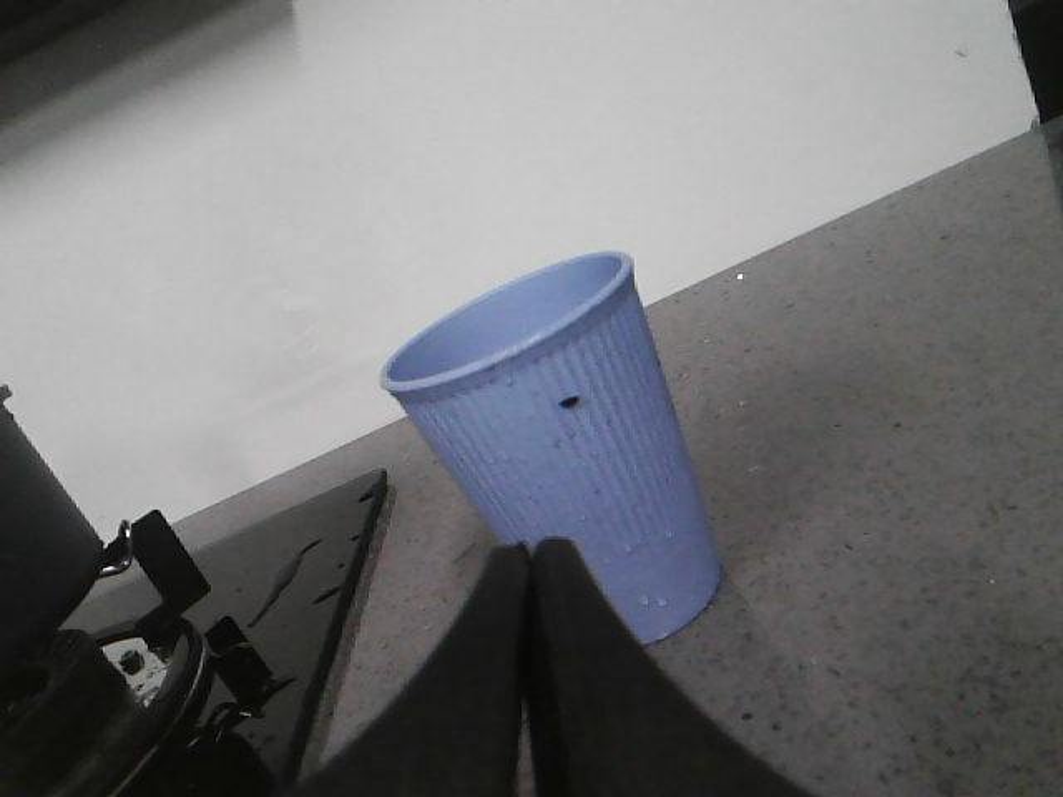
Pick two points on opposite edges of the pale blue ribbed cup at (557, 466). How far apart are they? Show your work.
True size ≈ 6.4 cm
Opposite edges: (467, 493), (679, 430)
Size in the image = √((679 - 467)² + (493 - 430)²) = 221 px
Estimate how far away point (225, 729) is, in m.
0.299
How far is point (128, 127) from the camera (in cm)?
51.9
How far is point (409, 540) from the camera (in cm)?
39.4
